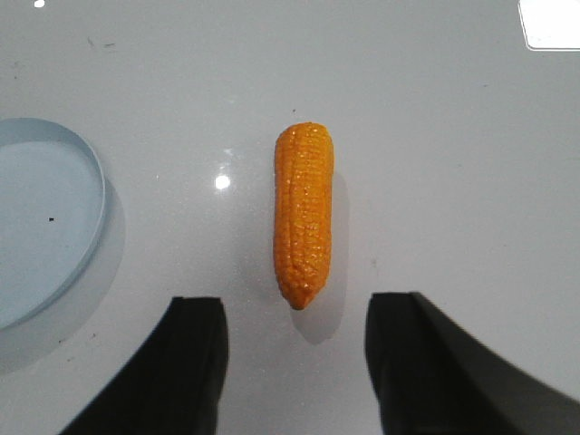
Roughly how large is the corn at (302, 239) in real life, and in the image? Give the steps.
True size ≈ 13.2 cm
Edges: (302, 308), (304, 123)
Size in the image = sqrt((304 - 302)^2 + (308 - 123)^2) = 185 px
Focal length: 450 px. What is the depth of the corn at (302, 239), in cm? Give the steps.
Depth = focal length * true size / size in the image = 450 * 13.2 / 185 = 32.1 cm
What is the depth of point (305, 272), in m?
0.282
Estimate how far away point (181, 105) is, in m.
0.397
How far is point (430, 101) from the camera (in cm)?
38.0
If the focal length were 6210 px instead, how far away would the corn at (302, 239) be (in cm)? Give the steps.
Depth = focal length * true size / size in the image = 6210 * 13.2 / 185 = 443.1 cm
